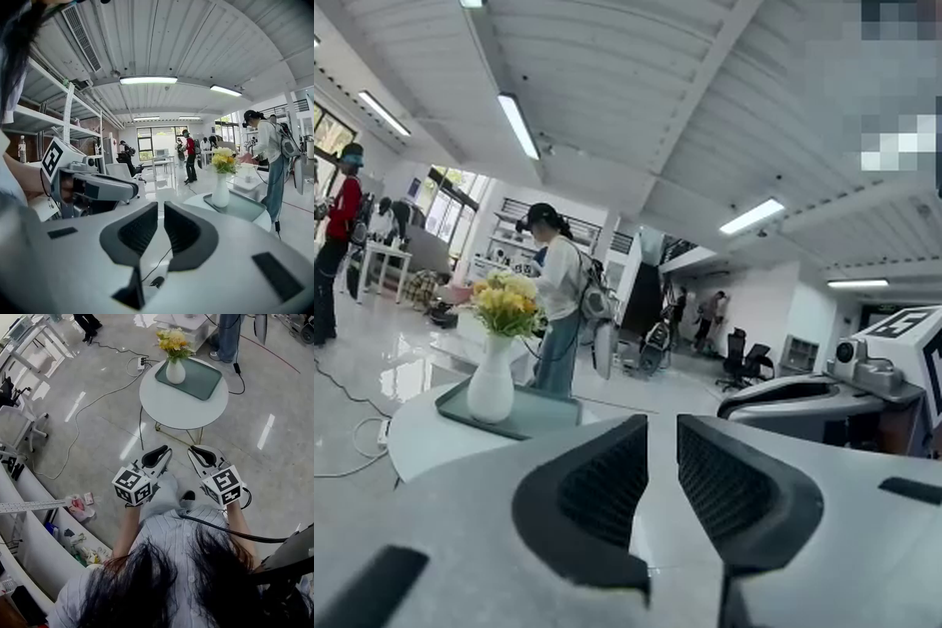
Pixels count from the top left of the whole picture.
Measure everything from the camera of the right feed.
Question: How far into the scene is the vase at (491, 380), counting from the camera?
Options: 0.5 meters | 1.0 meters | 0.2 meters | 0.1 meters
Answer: 0.5 meters

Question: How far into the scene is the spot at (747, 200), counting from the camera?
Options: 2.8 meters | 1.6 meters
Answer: 2.8 meters

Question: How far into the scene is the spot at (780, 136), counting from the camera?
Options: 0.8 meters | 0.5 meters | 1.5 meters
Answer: 1.5 meters

